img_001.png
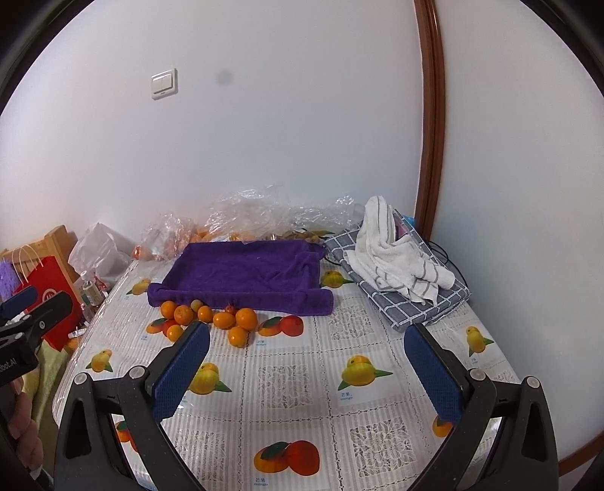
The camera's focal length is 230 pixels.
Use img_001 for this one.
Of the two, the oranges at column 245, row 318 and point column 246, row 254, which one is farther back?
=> Point column 246, row 254 is more distant.
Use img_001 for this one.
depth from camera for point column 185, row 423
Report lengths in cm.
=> The camera is 23.7 cm from point column 185, row 423.
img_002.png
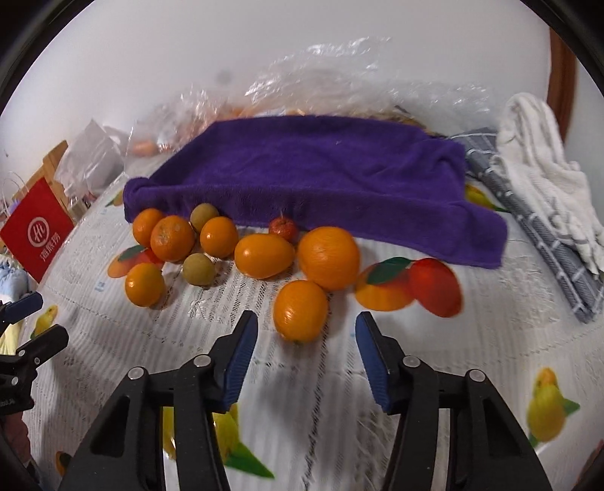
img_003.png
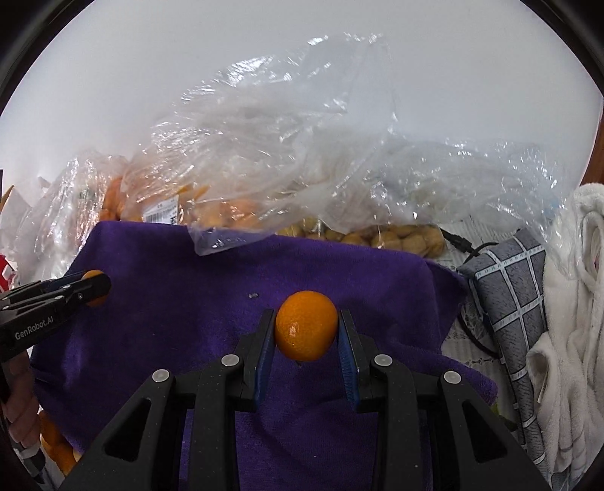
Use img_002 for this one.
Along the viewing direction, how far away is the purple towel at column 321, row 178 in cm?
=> Approximately 23.8 cm.
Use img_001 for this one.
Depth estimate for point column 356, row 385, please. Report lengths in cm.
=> Looks like 30.1 cm.
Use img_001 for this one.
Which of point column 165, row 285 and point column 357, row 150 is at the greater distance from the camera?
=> Point column 357, row 150.
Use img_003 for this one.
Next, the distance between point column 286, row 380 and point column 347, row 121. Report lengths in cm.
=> About 18.3 cm, straight-line.
